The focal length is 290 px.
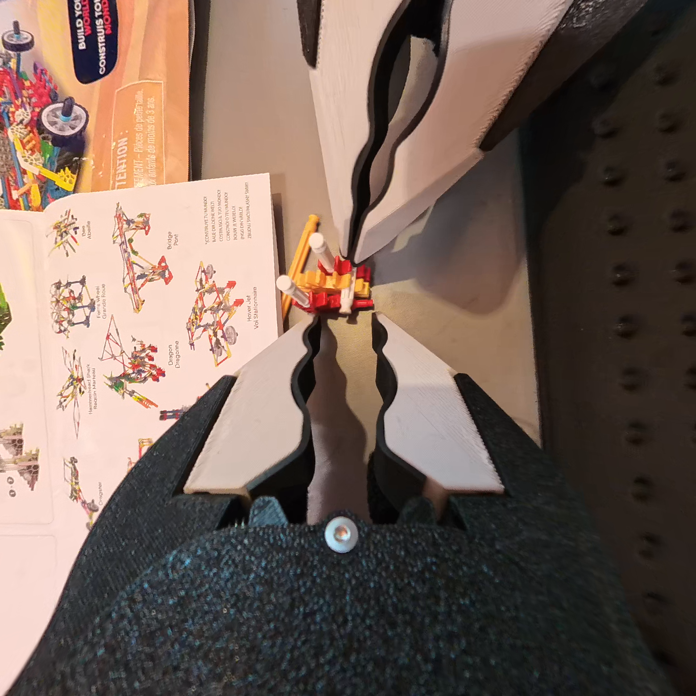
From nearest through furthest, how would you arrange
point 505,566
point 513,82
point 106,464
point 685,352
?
point 505,566, point 513,82, point 685,352, point 106,464

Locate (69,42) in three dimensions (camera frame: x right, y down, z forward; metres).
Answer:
(-0.167, -0.183, 0.175)

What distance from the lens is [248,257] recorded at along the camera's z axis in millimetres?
149

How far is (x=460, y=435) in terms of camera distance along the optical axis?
0.07m

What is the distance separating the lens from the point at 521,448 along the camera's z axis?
7.1 cm

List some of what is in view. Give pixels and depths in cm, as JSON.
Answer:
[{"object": "yellow rod", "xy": [299, 256], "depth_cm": 15.6}, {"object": "orange printed package", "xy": [143, 94], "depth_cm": 15.9}, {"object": "dark perforated board", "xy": [621, 301], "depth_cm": 12.2}, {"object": "beige tabletop", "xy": [433, 339], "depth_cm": 15.0}]

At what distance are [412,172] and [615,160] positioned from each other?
0.332 feet

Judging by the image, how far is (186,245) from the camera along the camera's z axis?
0.15 metres

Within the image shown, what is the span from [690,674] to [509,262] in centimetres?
17.7

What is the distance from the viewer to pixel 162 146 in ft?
0.52

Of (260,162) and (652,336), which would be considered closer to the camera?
(652,336)

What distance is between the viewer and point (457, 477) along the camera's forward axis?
0.07 m

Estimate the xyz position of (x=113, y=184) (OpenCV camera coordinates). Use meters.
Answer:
(-0.128, -0.090, 0.160)

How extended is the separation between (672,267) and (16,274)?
326 mm

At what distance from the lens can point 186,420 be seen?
78 millimetres

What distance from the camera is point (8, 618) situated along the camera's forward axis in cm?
16.9

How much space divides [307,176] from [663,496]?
218 millimetres

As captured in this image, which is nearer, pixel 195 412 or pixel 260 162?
pixel 195 412
